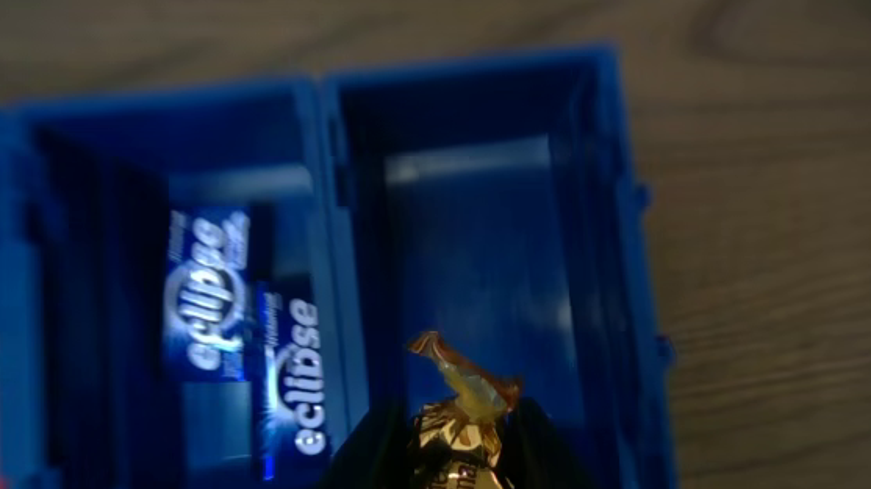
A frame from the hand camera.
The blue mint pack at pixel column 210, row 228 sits 21.3 cm from the camera.
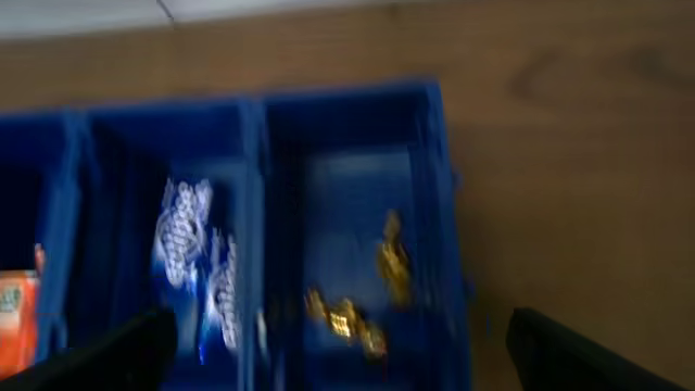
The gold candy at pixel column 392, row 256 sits 24.0 cm from the camera.
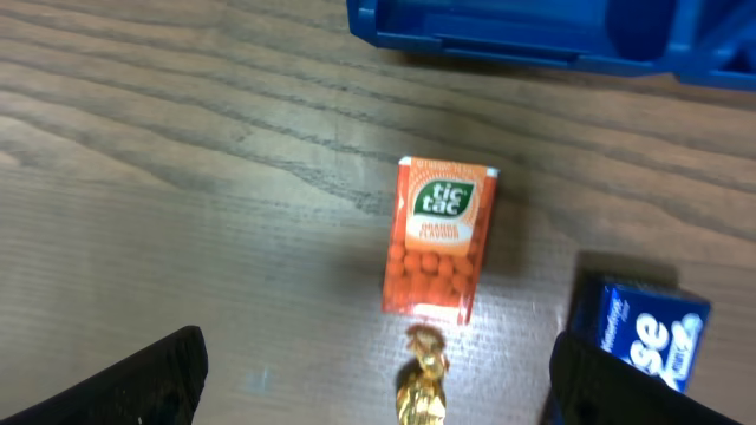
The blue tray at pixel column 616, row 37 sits 13.1 cm from the camera.
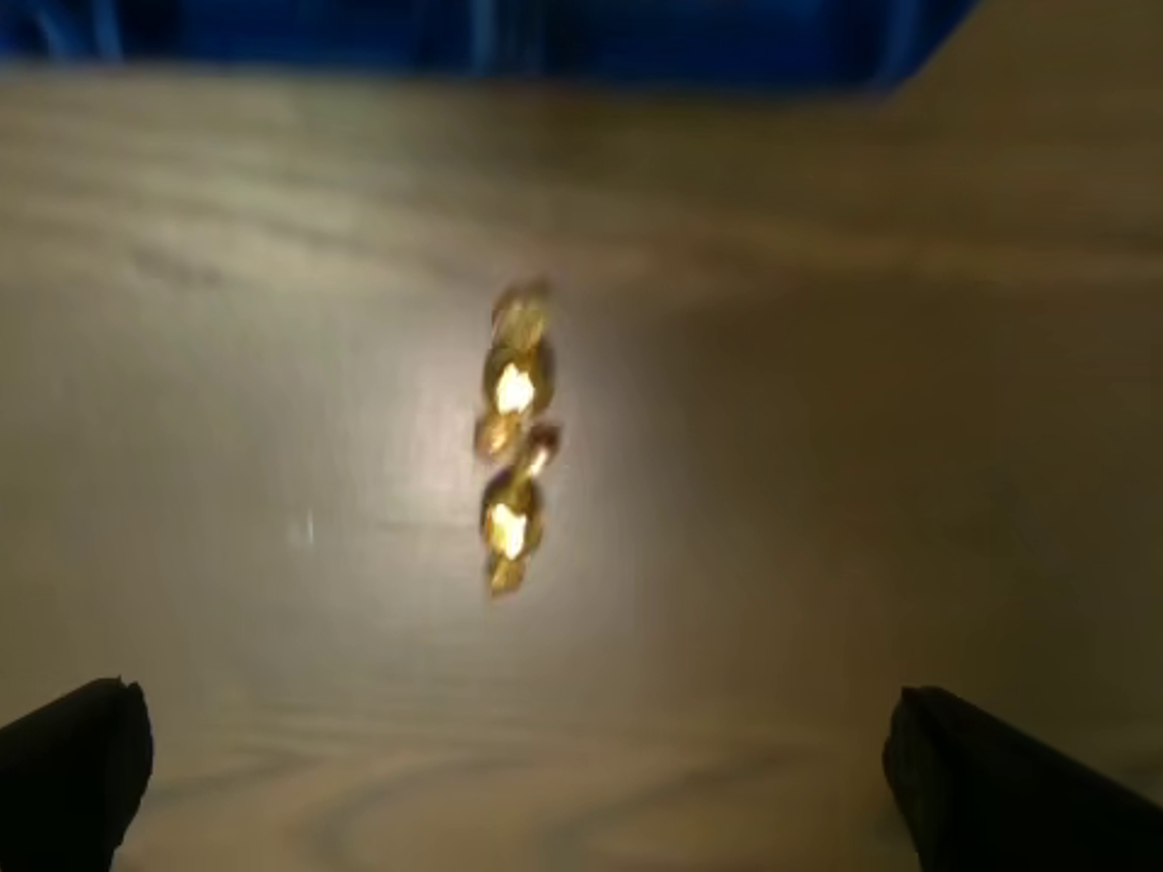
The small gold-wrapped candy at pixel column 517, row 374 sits 25.1 cm from the camera.
